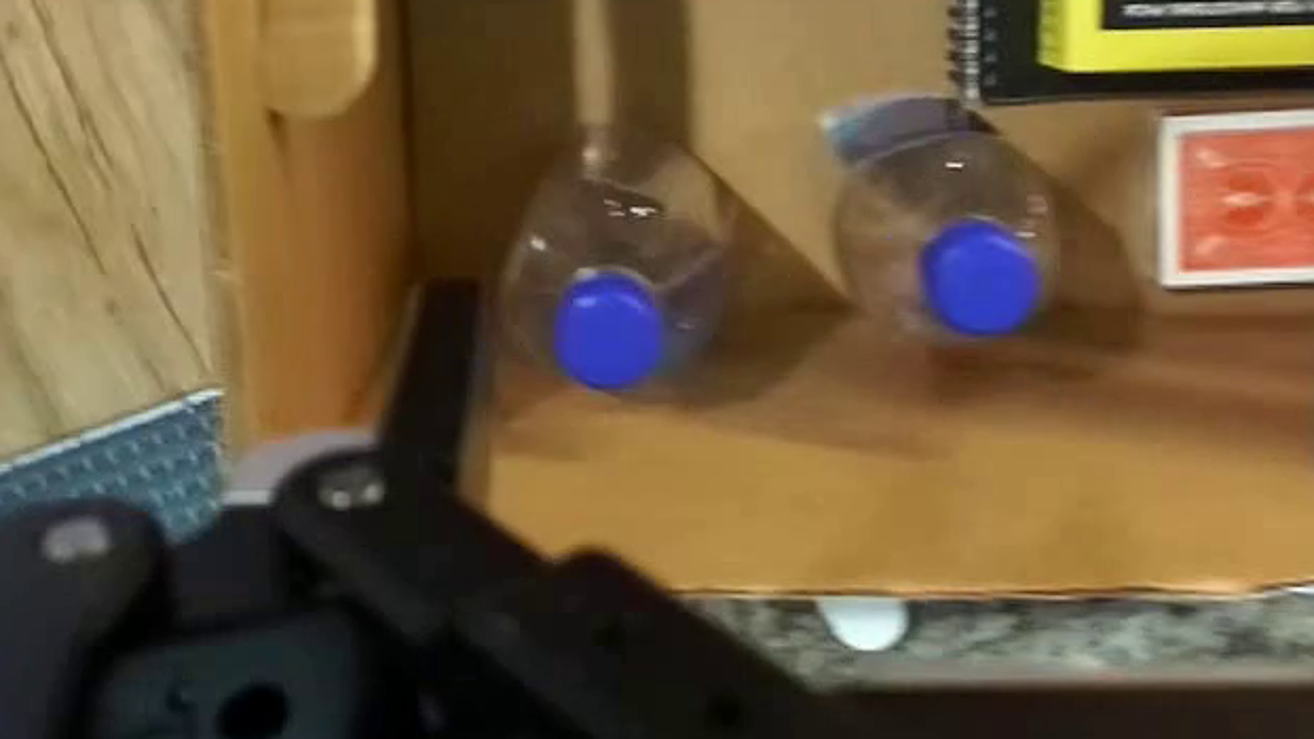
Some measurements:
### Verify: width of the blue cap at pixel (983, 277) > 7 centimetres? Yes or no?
No.

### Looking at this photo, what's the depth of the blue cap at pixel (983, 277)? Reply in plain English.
By my estimate, the blue cap at pixel (983, 277) is 41.4 centimetres from the camera.

